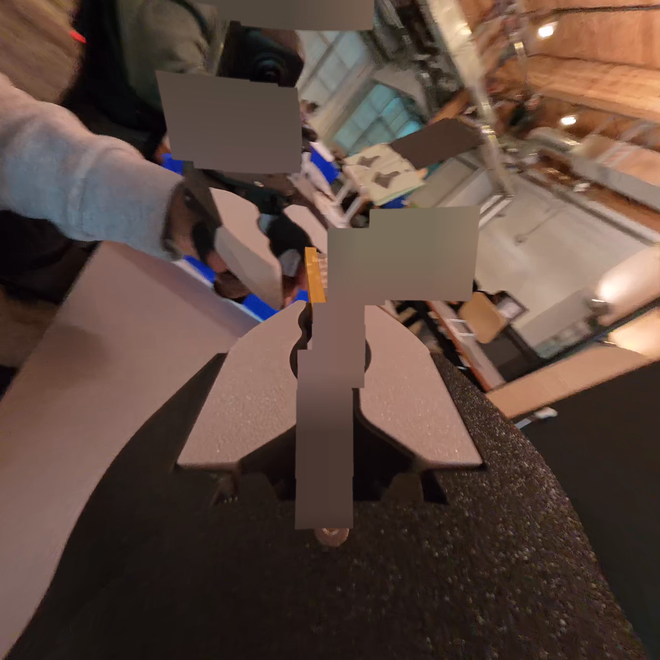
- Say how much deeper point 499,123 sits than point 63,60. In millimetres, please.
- 2886 millimeters.
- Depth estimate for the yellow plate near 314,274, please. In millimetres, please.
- 143 millimeters.
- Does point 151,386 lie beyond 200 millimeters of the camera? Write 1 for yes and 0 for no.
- 1
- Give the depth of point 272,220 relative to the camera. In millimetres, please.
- 222 millimeters.
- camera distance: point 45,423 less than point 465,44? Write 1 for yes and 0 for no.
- 1
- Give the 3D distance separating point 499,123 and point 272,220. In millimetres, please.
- 6343 millimeters.
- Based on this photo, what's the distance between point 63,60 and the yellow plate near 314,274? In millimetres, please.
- 2986 millimeters.
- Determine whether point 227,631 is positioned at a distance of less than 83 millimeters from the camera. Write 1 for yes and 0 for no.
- 1
